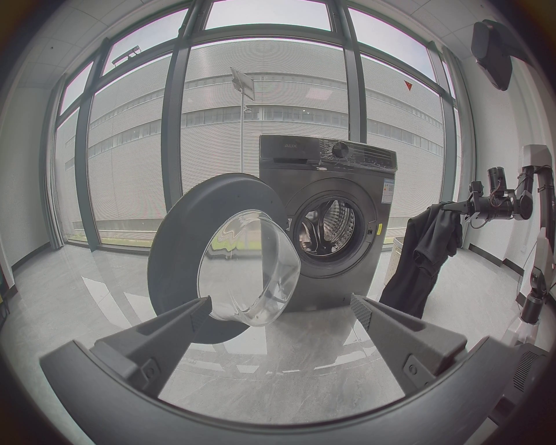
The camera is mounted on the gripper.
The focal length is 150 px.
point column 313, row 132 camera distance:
1067 millimeters
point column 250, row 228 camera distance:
365 millimeters
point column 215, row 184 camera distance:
265 millimeters
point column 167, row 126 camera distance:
849 millimeters
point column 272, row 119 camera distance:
1025 millimeters
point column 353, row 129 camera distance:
1015 millimeters
